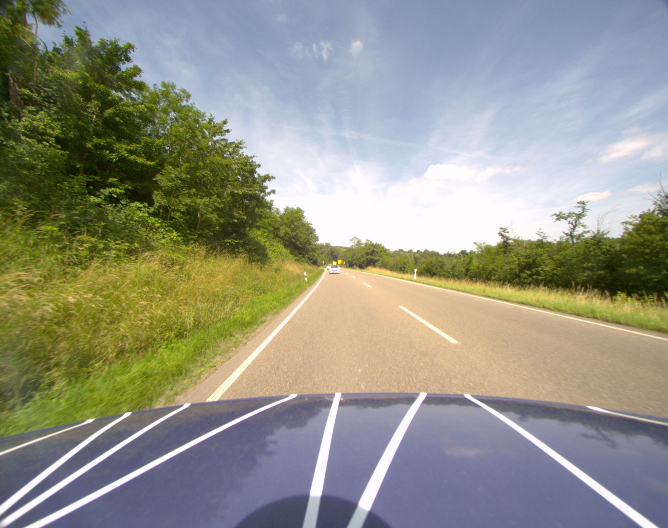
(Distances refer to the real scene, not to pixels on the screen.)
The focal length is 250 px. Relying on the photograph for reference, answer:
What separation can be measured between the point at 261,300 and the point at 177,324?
20.3ft

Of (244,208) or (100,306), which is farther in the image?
(244,208)

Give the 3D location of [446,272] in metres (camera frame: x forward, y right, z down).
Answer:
(38.41, 17.36, 1.30)

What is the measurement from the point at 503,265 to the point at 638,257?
11.7 metres

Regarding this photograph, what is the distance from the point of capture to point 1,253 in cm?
490

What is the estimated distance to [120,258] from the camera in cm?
745

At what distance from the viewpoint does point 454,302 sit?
1045 cm

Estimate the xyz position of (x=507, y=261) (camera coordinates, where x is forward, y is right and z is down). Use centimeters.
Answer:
(2791, 1954, -24)

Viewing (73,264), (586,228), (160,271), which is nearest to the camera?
(73,264)

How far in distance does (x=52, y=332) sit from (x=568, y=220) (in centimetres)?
3076

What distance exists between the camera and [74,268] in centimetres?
584

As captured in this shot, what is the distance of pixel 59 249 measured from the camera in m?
6.20

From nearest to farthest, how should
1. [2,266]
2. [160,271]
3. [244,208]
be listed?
[2,266]
[160,271]
[244,208]

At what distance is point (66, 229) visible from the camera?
21.4 feet

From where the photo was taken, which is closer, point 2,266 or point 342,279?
point 2,266

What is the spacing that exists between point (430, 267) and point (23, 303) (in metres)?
39.5

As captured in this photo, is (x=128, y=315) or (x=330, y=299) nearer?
(x=128, y=315)

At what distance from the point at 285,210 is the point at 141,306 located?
43930 mm

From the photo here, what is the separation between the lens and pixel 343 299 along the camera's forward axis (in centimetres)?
1203

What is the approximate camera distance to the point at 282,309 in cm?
980

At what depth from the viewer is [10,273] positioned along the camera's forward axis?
15.2 ft

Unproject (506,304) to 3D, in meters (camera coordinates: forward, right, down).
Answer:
(9.63, 6.74, 1.56)

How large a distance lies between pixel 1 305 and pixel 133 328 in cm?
178
